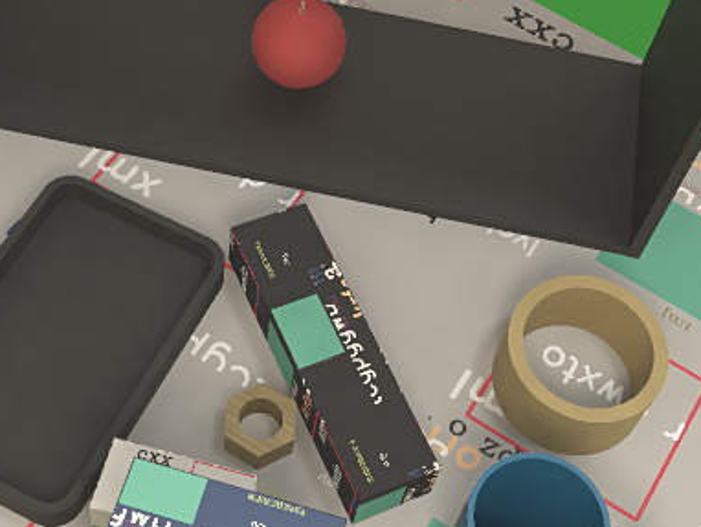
[INFO] the tray @ <55, 349> camera range (centimeters): 76.6
[INFO] d(the nut @ <259, 404>, the tray @ <55, 349>) (centimeters): 12.3
[INFO] d(point <621, 41>, point <496, 507>) (centimeters): 153.1
[INFO] camera depth of the nut @ <259, 404> (centimeters): 75.3
[INFO] point <674, 61> observed depth (centimeters): 80.6
[INFO] lens-to-point <415, 256> distance (centimeters): 82.5
